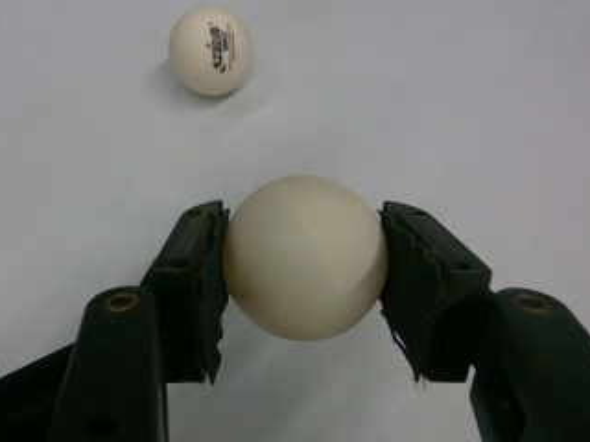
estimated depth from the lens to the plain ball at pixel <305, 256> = 84 mm.
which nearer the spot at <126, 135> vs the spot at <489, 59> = The spot at <126, 135>.
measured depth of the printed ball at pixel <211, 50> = 174 mm.
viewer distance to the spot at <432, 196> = 191 mm.
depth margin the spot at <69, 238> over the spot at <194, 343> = 90 mm.
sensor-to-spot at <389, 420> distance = 150 mm.
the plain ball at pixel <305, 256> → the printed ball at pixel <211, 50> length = 129 mm.
